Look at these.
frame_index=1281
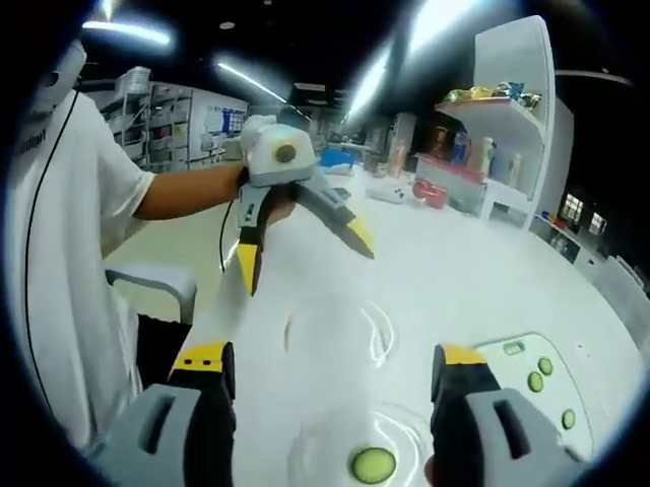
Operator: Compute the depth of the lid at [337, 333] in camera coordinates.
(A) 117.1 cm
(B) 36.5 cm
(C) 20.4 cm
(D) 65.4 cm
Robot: (C)
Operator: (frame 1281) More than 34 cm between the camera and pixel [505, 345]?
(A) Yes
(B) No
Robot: (B)
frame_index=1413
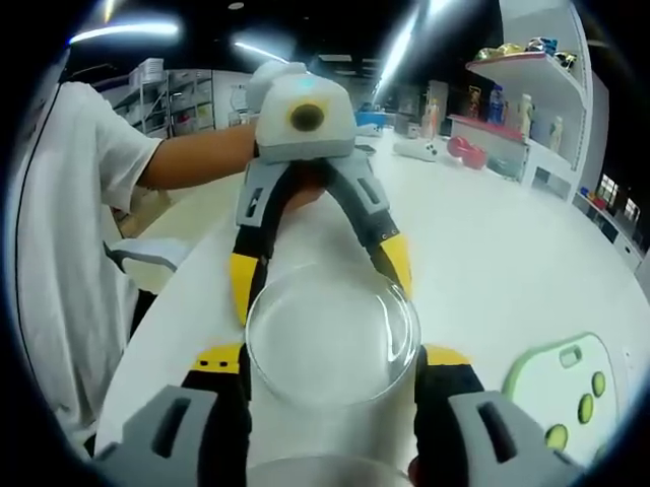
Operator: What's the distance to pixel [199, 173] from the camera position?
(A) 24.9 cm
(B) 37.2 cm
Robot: (A)
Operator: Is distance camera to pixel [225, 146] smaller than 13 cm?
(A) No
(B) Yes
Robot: (A)
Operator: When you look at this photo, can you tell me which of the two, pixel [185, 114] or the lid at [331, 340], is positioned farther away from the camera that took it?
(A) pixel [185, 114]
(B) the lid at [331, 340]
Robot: (A)
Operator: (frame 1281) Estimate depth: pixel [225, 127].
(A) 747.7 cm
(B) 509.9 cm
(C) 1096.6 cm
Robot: (B)
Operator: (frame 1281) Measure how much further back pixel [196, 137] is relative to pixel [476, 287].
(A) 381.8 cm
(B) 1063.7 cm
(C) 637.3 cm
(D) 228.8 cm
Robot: (A)
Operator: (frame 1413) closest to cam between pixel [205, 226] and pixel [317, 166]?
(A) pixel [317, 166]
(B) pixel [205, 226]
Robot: (A)
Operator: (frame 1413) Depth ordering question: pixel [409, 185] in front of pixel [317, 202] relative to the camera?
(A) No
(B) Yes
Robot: (A)
